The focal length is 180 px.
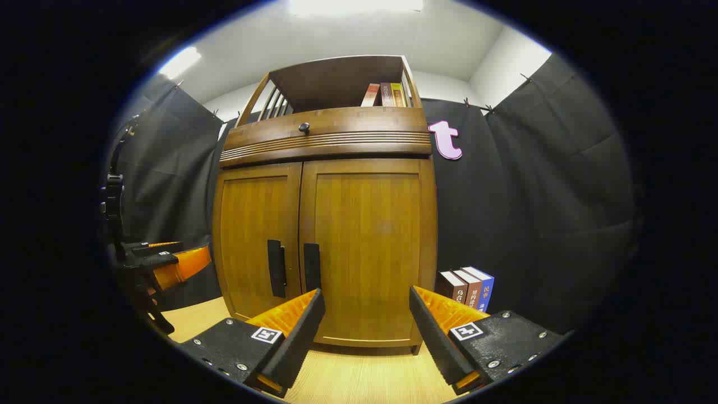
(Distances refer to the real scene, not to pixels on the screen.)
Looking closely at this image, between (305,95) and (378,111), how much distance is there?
64.6 centimetres

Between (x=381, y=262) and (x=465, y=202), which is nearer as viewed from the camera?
(x=381, y=262)

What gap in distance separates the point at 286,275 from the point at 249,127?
1.550 feet

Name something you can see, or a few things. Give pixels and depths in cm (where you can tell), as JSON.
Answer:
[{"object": "brown wooden double-door cabinet", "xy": [325, 224], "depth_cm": 35.8}, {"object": "light wooden table", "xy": [359, 376]}, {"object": "small dark knob", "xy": [304, 128], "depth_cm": 37.1}]

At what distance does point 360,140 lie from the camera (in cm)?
36.8

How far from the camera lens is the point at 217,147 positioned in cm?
98.9

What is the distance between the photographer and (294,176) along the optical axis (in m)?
0.376

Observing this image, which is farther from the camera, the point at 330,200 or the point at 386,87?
the point at 386,87

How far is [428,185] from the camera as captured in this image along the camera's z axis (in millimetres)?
338

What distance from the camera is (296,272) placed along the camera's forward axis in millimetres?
356

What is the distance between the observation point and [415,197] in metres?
0.342

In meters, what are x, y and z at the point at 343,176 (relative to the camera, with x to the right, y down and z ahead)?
(-0.037, -0.071, 0.365)

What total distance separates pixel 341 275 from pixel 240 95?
2.059 metres

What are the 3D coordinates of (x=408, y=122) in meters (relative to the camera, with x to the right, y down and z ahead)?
(0.112, -0.223, 0.368)

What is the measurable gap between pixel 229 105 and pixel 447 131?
1.901 metres

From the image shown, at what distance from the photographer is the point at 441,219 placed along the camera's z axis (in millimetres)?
834

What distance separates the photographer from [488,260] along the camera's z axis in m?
0.768
